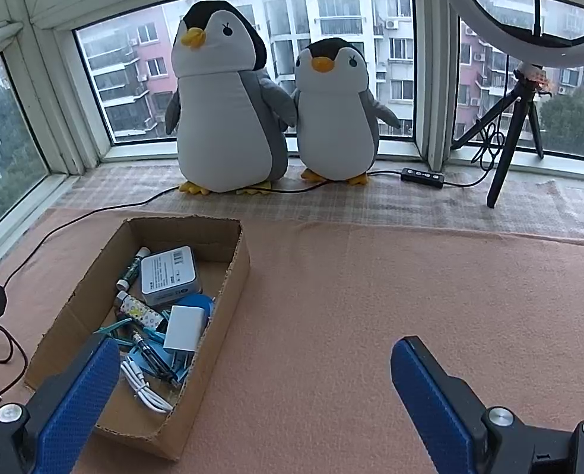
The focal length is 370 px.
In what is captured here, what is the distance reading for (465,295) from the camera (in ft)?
1.252

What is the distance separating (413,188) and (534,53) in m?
0.281

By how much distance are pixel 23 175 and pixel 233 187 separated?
1.562 feet

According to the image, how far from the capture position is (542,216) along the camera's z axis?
468mm

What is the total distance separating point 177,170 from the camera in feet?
2.177

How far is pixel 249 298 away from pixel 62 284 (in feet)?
0.935

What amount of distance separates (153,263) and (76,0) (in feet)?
1.621

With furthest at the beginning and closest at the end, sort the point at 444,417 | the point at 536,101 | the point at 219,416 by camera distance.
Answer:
the point at 536,101, the point at 219,416, the point at 444,417

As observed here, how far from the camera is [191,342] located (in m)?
0.330

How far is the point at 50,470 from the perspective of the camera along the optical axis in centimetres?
5.8

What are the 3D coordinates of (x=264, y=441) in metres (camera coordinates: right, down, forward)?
(-0.020, 0.179, 0.284)

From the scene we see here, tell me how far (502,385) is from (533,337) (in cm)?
7.4

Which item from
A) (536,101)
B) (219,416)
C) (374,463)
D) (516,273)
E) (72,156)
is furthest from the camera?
(72,156)

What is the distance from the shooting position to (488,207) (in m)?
0.495

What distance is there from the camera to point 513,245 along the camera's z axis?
42.9 cm

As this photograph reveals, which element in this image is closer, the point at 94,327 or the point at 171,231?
the point at 94,327

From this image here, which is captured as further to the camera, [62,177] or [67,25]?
[62,177]

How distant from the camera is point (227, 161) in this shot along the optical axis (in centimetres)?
53.5

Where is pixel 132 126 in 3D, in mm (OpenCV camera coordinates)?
(-341, -243, 716)

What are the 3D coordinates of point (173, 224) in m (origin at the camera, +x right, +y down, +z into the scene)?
(-0.146, -0.016, 0.438)

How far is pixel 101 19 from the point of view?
21.01 inches

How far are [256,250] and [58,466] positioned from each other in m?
0.411

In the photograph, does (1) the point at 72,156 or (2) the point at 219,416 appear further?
(1) the point at 72,156
